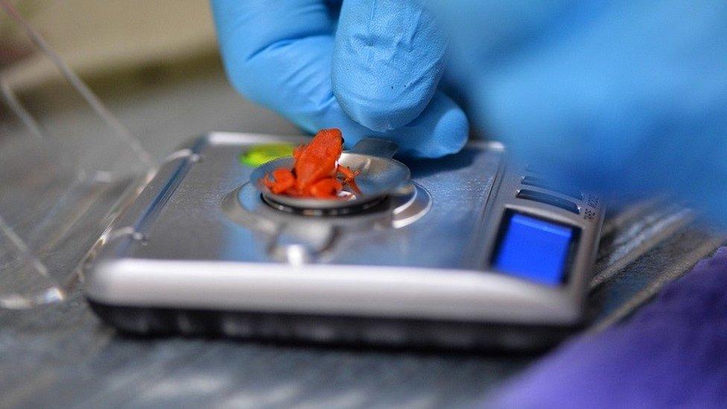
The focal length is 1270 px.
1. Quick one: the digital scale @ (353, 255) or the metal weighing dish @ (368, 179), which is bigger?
The digital scale
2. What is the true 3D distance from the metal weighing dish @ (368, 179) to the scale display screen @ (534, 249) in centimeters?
4 cm
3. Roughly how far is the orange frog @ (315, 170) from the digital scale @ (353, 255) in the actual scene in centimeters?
3 cm
